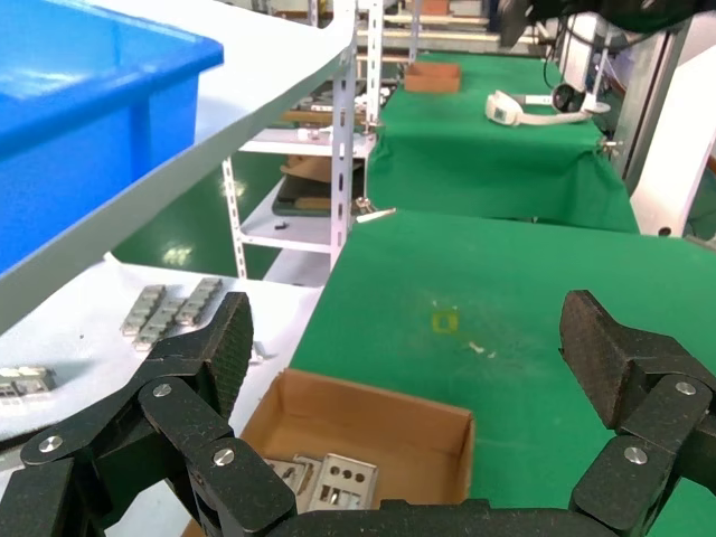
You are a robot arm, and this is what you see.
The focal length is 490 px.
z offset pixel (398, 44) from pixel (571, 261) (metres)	1.8
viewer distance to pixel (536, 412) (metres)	0.5
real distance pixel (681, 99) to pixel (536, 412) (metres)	1.5
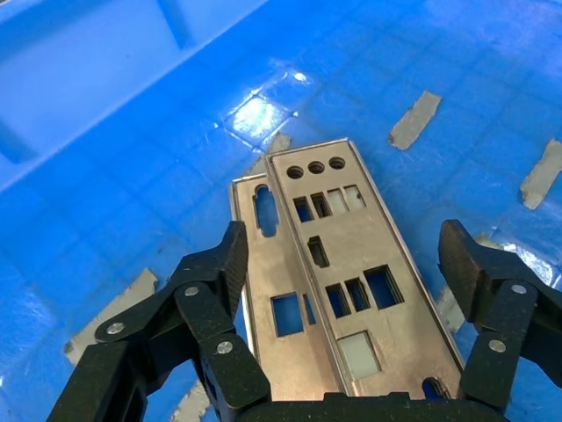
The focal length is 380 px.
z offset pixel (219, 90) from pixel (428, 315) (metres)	0.1
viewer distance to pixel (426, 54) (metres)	0.2
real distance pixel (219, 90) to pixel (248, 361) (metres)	0.2
